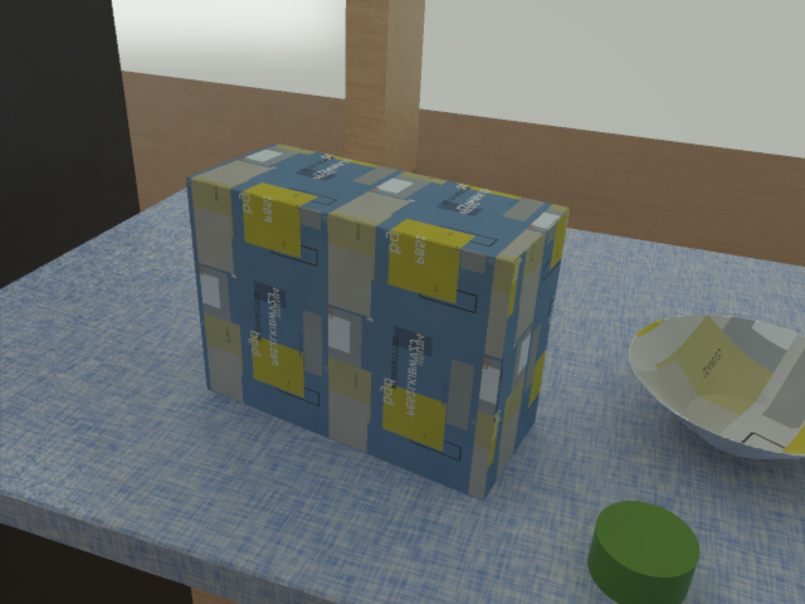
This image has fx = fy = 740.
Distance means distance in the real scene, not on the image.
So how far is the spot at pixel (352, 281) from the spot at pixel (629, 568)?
about 21.6 cm
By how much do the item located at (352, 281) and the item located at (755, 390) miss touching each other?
about 6.2 cm
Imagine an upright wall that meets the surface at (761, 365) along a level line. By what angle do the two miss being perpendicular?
about 42°
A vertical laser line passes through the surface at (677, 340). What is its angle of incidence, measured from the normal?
about 42°
